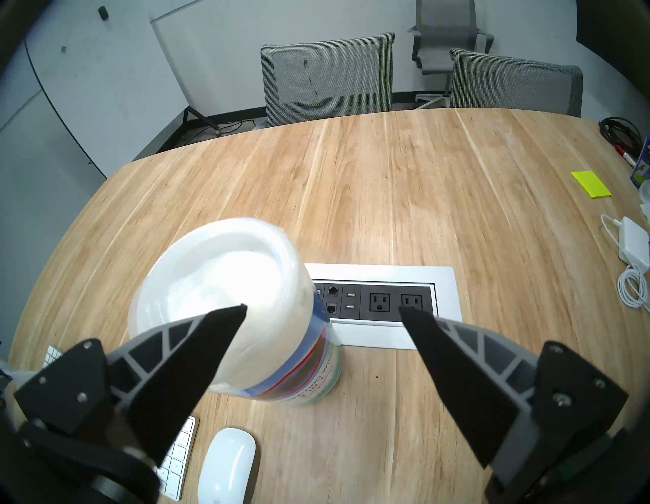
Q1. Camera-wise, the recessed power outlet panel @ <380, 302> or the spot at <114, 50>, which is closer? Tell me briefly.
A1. Looks like the recessed power outlet panel @ <380, 302>.

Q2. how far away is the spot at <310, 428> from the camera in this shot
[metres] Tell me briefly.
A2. 0.257 m or so.

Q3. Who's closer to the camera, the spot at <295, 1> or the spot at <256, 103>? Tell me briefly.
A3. Looks like the spot at <295, 1>.

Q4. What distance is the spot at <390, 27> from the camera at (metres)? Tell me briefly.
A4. Somewhere near 1.656 m.

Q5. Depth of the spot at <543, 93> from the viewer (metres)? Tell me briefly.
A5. Depth: 0.560 m.

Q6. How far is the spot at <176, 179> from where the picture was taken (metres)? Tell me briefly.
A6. I'd estimate 0.635 m.

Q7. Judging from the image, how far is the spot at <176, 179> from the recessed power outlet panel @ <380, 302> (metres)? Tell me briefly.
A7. 0.619 m

